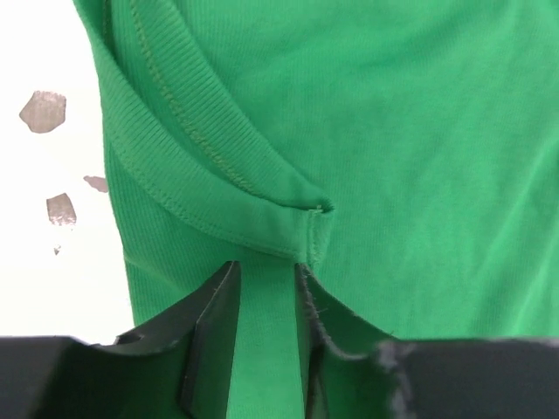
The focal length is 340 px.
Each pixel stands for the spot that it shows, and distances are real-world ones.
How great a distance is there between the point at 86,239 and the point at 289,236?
3.53 inches

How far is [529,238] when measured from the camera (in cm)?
20.2

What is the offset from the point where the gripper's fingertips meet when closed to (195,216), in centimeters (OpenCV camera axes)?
(-2.9, -2.3, -0.9)

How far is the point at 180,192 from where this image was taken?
0.135 m

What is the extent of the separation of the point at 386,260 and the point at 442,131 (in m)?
0.071

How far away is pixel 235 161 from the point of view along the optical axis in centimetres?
14.1

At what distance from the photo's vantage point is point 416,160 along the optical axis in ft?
0.552

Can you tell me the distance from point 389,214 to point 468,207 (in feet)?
0.160

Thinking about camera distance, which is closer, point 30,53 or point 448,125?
point 30,53

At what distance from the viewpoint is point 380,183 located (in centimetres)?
16.7

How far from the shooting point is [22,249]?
0.472 feet

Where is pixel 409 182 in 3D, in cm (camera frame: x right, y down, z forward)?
(6.2, -1.5, 17.1)

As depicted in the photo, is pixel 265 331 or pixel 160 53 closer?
pixel 160 53

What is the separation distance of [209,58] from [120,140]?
4.6 cm

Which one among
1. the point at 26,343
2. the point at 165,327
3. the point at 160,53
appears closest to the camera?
the point at 26,343

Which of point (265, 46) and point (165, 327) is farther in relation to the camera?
point (265, 46)

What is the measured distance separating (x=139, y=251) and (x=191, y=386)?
3.32 inches

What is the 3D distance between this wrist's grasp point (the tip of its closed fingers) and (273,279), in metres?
0.015

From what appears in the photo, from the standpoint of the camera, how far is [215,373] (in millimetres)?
87

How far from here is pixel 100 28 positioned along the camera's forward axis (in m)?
0.117

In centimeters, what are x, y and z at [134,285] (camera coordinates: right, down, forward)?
(-6.5, 3.1, 14.5)

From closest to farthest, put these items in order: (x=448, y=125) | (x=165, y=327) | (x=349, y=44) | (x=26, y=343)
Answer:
1. (x=26, y=343)
2. (x=165, y=327)
3. (x=349, y=44)
4. (x=448, y=125)

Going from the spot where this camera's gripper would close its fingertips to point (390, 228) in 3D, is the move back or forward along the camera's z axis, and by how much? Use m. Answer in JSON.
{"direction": "forward", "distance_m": 0.026}

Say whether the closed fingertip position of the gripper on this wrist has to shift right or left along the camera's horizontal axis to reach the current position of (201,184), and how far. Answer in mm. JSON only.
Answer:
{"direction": "left", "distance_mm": 26}

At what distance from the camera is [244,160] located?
0.467ft

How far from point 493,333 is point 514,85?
5.80 inches

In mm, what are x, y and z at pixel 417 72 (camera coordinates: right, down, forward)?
(62, -65, 158)
